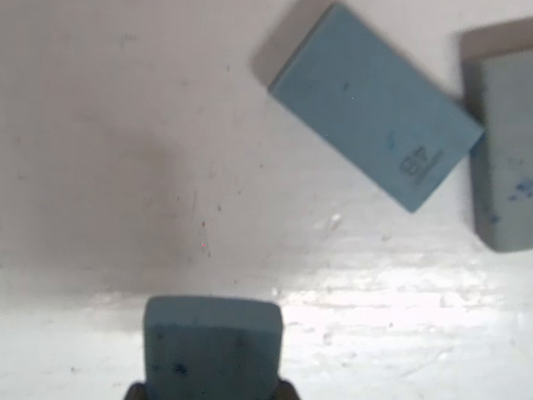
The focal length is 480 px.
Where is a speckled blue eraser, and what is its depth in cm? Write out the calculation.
Position in the image: (346, 83)
Edges: (301, 44), (450, 172)
Size in pixels = √((450 − 301)² + (172 − 44)²) = 196 px
Actual size ≈ 4.4 cm
Depth = focal length × actual size / size in pixels = 480 × 4.4 / 196 = 10.8 cm
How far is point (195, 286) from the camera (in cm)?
12.7
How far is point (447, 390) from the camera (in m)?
0.130
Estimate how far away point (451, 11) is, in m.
0.113
